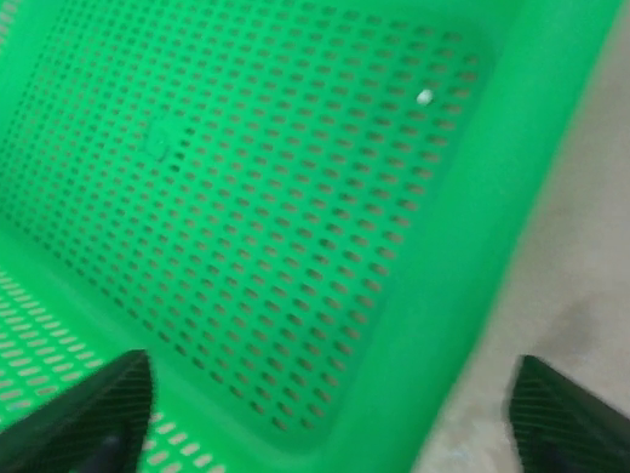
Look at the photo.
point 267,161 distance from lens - 21.2 cm
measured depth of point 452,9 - 18.1 cm
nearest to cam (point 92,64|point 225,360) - point 225,360
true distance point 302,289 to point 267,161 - 5.9 cm
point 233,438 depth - 19.9 cm
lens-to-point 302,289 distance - 19.7 cm
